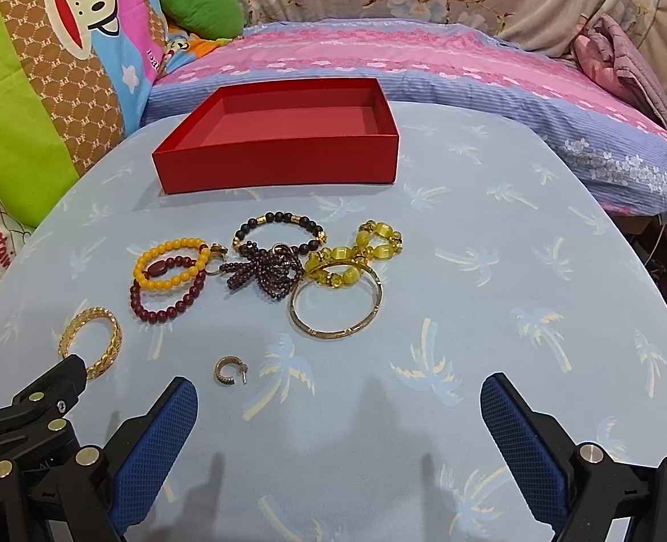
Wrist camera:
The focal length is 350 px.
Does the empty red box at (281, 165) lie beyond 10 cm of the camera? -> yes
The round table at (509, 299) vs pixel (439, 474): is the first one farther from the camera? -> yes
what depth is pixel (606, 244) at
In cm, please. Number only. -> 26.8
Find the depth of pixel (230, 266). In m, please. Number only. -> 0.248
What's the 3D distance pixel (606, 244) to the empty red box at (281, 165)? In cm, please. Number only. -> 32.5
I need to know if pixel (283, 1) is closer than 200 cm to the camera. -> yes
